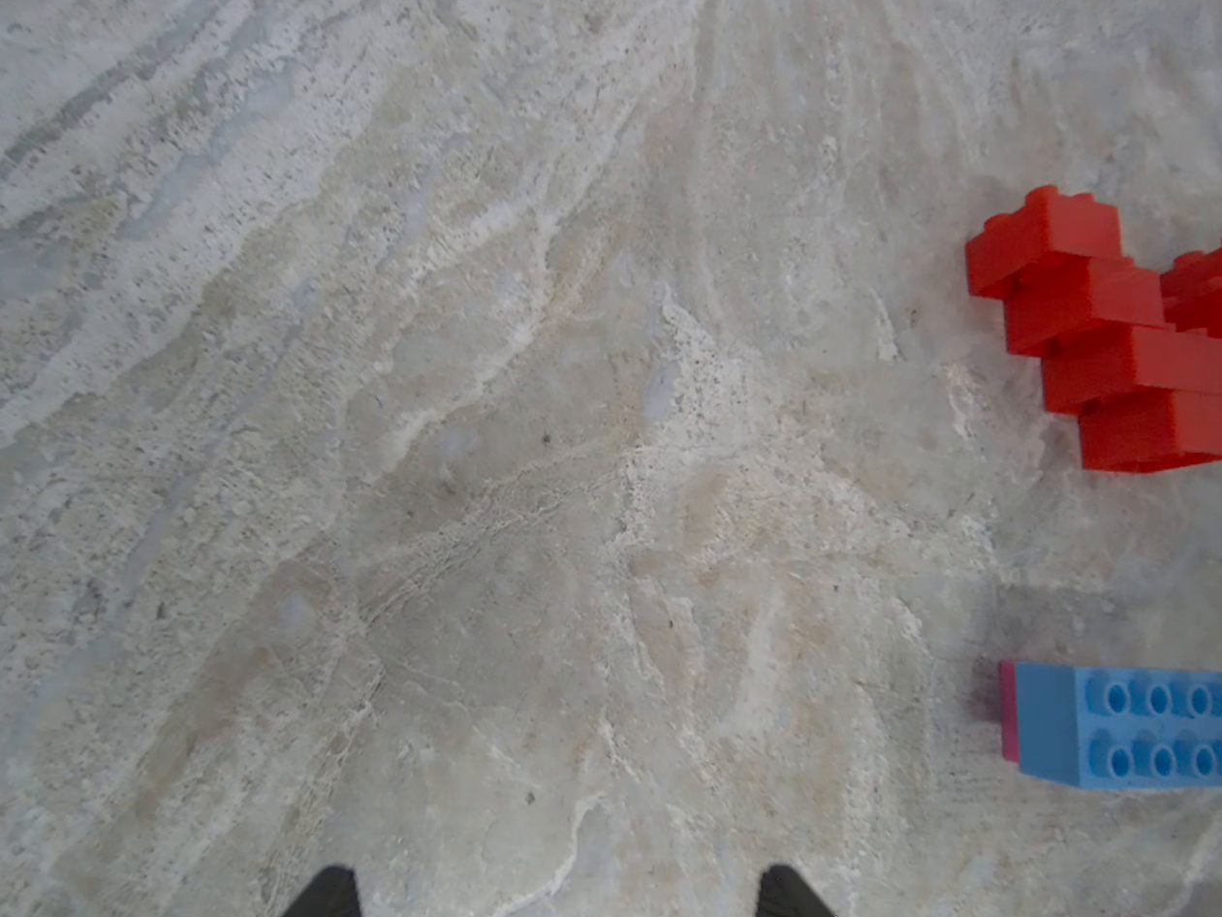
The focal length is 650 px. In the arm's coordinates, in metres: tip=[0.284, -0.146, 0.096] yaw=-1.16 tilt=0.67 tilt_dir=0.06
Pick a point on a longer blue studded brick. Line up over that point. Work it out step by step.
Longer blue studded brick: at (1112, 726)
Going straight down, the gripper lands at: (479, 771)
Error right in the picture: about 0.176 m
Error up in the picture: about 0.008 m
Picture right, in the arm's axes = (cos(yaw), sin(yaw)) = (cos(-1.16), sin(-1.16)) = (0.399, -0.917)
Picture up, in the arm's axes = (-sin(yaw), cos(yaw)) = (0.917, 0.399)
Move = error right * picture right + error up * picture up = 0.176 * (0.399, -0.917) + 0.008 * (0.917, 0.399) = (0.078, -0.158) m
New position = tip + move = (0.284, -0.146) + (0.078, -0.158) = (0.362, -0.304) m
Distance to move = sqrt(0.078^2 + (-0.158)^2) = 0.176 m
Lined up before the move (within 0.02 m)? 0.176 >= 0.02, so no
